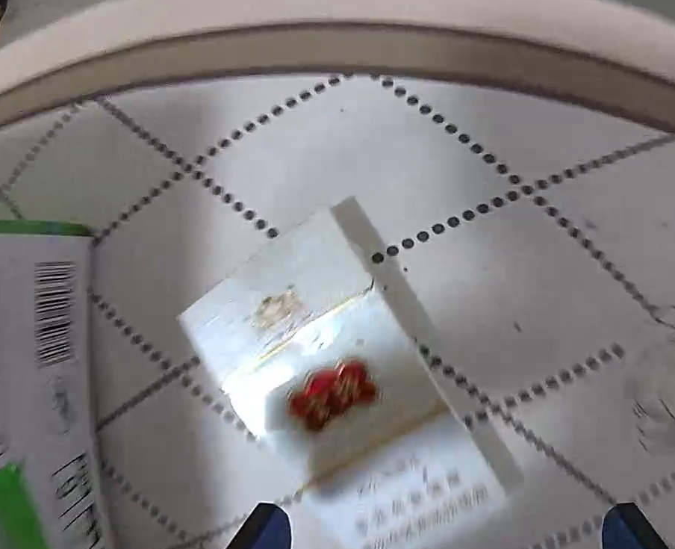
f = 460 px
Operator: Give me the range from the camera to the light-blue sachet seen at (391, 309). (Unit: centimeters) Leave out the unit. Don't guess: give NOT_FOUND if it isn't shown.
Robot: NOT_FOUND
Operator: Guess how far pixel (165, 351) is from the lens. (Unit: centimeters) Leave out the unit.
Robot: 13.1
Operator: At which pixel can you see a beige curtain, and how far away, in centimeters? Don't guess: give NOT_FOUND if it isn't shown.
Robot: NOT_FOUND
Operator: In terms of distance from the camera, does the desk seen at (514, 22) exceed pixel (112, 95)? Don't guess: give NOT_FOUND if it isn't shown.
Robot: No
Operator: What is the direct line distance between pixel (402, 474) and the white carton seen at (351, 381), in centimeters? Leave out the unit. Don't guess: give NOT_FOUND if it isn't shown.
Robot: 3.1
